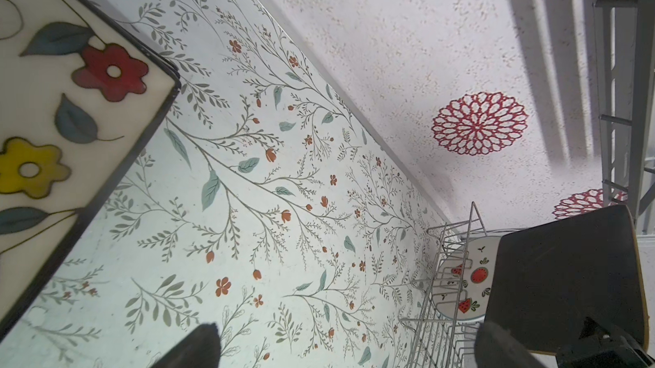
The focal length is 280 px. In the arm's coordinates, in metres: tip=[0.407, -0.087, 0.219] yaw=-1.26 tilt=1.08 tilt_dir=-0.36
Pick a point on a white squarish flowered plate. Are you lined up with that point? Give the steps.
White squarish flowered plate: pixel (40, 108)
Going straight down, the gripper lands at: (141, 302)
Offset right in the picture ~ -0.085 m
Offset up in the picture ~ 0.114 m
Picture right, in the arm's axes = (cos(yaw), sin(yaw)) = (cos(-1.26), sin(-1.26)) = (0.306, -0.952)
Picture up, in the arm's axes = (-sin(yaw), cos(yaw)) = (0.952, 0.306)
Move = offset right * picture right + offset up * picture up = -0.085 * (0.306, -0.952) + 0.114 * (0.952, 0.306) = (0.083, 0.116) m
New position = tip + move = (0.407, -0.087) + (0.083, 0.116) = (0.490, 0.029) m
Length of the move = sqrt(0.083**2 + 0.116**2) = 0.143 m
Lined up (within 0.02 m)? 0.143 >= 0.02, so no
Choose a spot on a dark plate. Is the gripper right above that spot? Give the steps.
Dark plate: pixel (565, 278)
Going straight down, the gripper lands at: (141, 302)
Offset right in the picture ~ 0.416 m
Offset up in the picture ~ 0.011 m
Picture right, in the arm's axes = (cos(yaw), sin(yaw)) = (cos(-1.26), sin(-1.26)) = (0.306, -0.952)
Picture up, in the arm's axes = (-sin(yaw), cos(yaw)) = (0.952, 0.306)
Move = offset right * picture right + offset up * picture up = 0.416 * (0.306, -0.952) + 0.011 * (0.952, 0.306) = (0.138, -0.393) m
New position = tip + move = (0.407, -0.087) + (0.138, -0.393) = (0.545, -0.480) m
Length of the move = sqrt(0.138**2 + (-0.393)**2) = 0.417 m
Lined up (within 0.02 m)? 0.417 >= 0.02, so no
